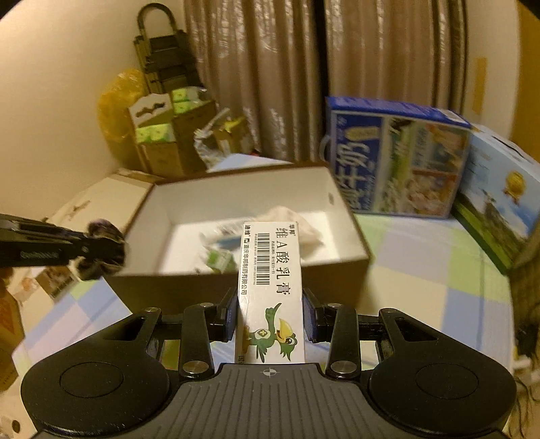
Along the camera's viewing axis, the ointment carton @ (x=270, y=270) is 0.139m out.
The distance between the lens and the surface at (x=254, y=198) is 0.495m.
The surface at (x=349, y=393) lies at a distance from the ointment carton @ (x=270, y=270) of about 0.095m.
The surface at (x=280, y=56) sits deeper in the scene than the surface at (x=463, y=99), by 0.458m.
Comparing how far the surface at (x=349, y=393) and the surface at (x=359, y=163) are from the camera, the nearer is the surface at (x=349, y=393).
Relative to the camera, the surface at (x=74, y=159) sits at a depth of 1.254m.
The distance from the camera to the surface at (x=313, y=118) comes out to 1.417m.
